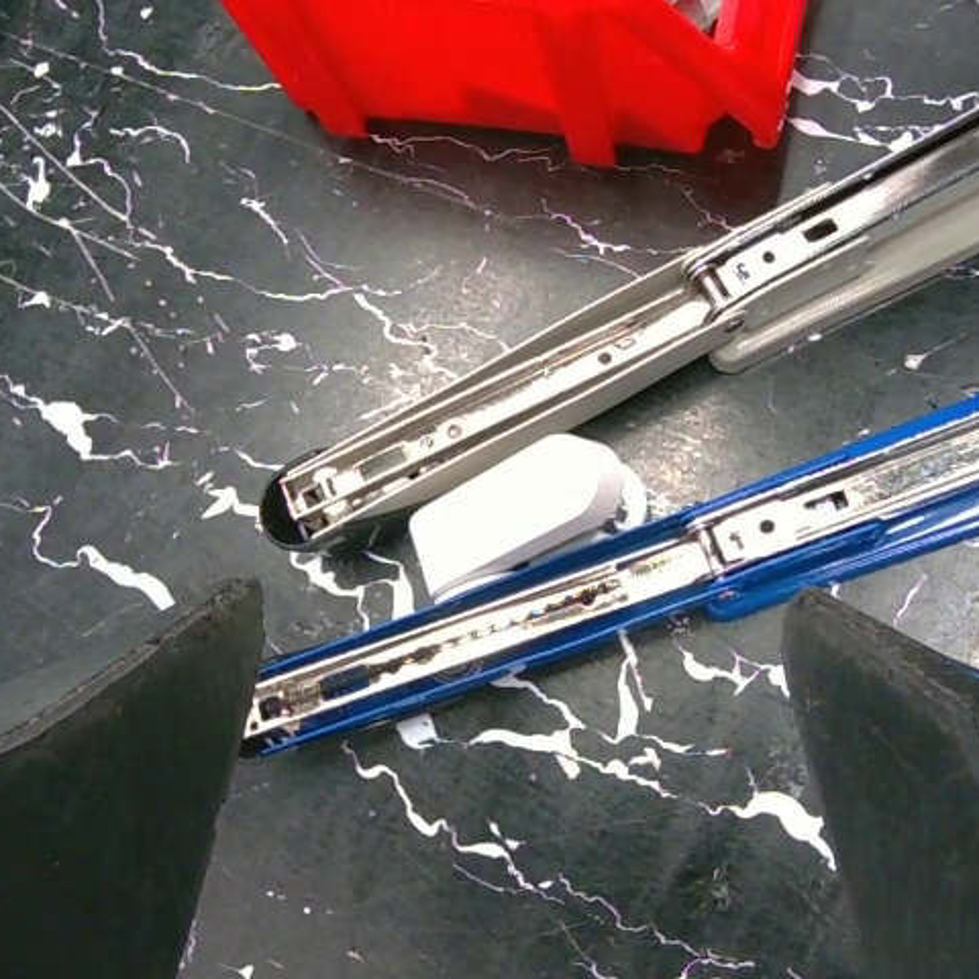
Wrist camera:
**Question:** How far do the arm's fingertips sit from the red bin @ <604, 72>? [cm]
**Answer:** 16.6

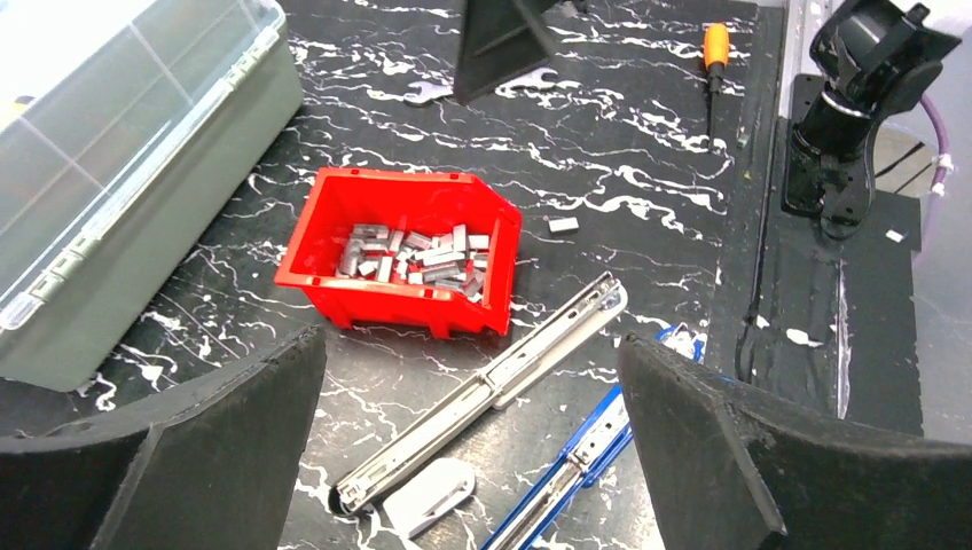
**Question:** How far do the arm's fingertips sit from the red bin @ <423, 203>? [cm]
**Answer:** 31.6

